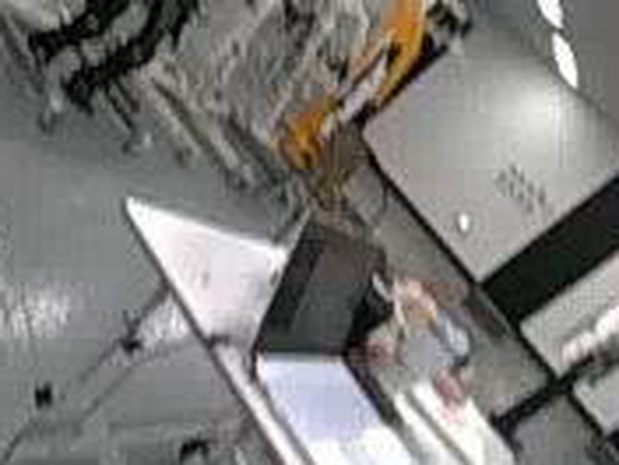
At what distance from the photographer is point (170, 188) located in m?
3.714

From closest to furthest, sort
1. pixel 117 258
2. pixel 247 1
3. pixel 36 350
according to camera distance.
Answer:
pixel 36 350, pixel 117 258, pixel 247 1

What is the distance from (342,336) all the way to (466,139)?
28.183ft

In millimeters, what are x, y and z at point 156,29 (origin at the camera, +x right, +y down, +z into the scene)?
(-685, -901, 3298)

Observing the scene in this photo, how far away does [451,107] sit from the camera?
969.4 centimetres

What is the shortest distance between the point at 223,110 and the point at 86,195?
2.542 m

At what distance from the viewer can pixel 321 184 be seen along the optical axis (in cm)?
468.7

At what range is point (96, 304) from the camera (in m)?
2.439

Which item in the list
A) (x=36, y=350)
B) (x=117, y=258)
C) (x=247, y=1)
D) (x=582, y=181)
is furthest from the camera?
(x=582, y=181)

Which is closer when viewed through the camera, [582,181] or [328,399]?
[328,399]

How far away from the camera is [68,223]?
2.618 meters

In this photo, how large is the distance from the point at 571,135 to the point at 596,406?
3137 millimetres

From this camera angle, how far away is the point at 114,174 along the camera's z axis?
10.717 feet

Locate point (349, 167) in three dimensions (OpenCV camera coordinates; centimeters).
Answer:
(21.9, -39.8, 471.8)

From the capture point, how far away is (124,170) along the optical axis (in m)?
3.389

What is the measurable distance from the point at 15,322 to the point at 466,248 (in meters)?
8.239

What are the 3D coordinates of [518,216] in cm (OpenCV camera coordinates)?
(242.3, -20.6, 965.8)

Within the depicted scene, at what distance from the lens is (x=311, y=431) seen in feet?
3.678

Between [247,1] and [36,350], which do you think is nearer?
[36,350]

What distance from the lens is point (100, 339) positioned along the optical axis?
7.597ft

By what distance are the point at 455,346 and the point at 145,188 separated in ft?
7.362

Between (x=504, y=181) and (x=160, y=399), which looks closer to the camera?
(x=160, y=399)

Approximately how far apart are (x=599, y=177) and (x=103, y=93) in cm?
714.6
